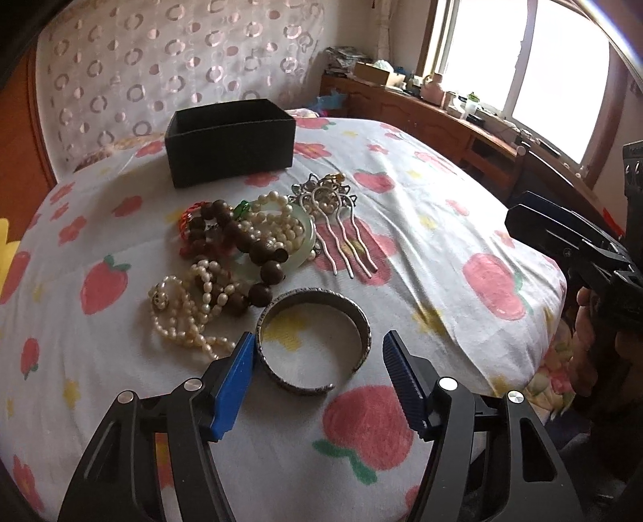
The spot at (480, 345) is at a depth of 137 mm.
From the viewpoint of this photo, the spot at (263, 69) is 1437 mm away.
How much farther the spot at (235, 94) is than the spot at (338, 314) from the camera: 1380 mm.
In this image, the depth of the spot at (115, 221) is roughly 168 mm.
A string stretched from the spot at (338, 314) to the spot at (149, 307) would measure 118 mm.
